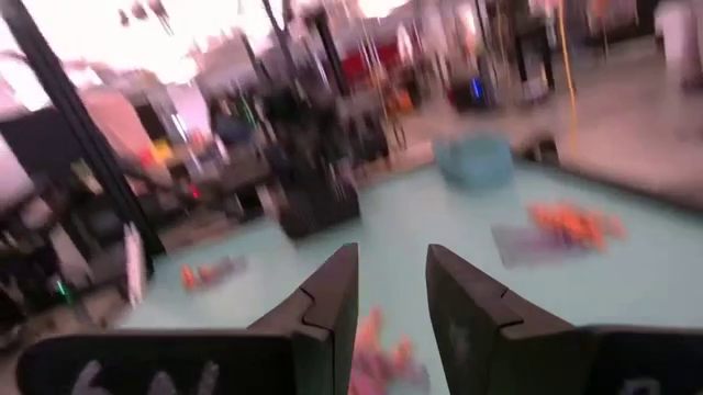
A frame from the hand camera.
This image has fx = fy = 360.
The distance between the lens and point (581, 305) is 282 millimeters.
The distance between the lens and point (241, 226) is 813 millimeters.
The distance between the lens and point (666, 204) is 359 millimeters.
The distance between the lens and point (186, 116) is 2416 millimeters.
The distance between the lens and point (684, 70) is 2799 millimeters.
